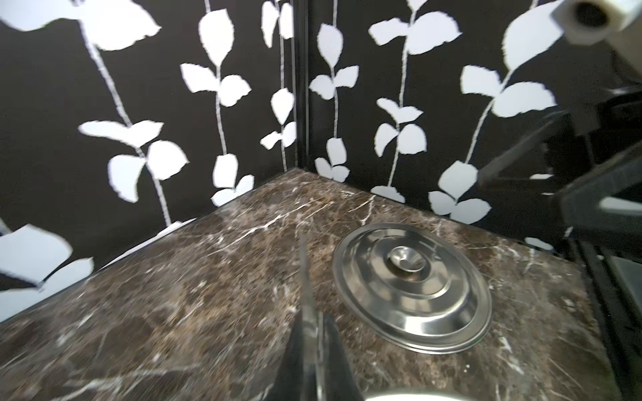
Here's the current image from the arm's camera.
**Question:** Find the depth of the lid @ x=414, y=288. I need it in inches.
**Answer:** 14.3in

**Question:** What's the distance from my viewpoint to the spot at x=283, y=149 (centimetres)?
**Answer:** 76.2cm

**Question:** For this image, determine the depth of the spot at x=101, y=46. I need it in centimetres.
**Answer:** 35.4cm

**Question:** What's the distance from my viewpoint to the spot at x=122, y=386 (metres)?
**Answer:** 0.262m

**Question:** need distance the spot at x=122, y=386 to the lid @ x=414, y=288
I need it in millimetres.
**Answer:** 403mm

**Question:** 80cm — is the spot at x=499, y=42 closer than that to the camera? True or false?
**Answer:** true

